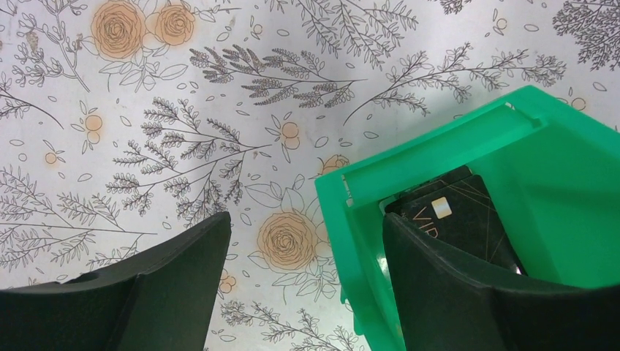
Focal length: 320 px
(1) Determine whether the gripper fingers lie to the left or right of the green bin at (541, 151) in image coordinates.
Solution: left
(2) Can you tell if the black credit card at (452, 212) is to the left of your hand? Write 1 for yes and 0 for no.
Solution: 0
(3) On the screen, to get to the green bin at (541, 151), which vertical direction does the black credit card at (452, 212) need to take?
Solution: up
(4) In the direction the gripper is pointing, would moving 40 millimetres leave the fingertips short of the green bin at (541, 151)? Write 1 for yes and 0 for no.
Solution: 0
